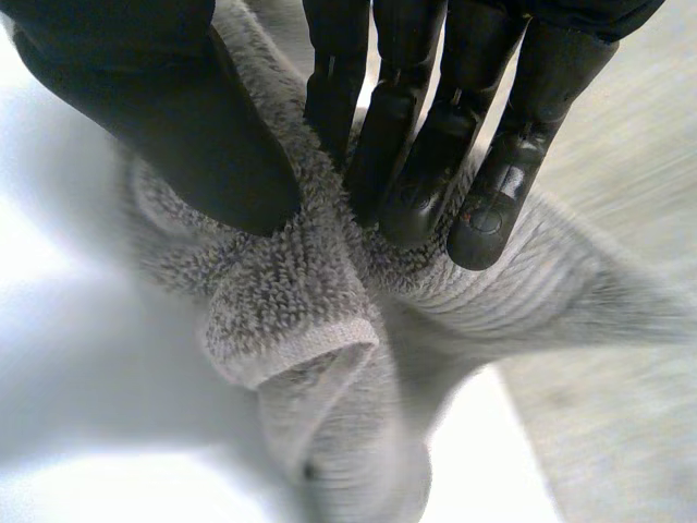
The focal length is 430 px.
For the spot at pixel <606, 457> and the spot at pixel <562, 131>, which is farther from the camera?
The spot at pixel <562, 131>

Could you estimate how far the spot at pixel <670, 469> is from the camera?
~0.491 metres

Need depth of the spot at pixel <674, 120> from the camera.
~0.544 metres

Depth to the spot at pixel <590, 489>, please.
~0.528 metres

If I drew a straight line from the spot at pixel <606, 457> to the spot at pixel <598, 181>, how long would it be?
~0.355 metres

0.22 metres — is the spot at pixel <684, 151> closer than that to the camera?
No

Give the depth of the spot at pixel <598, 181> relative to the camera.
~0.579 metres

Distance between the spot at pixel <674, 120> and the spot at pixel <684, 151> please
~0.045 metres

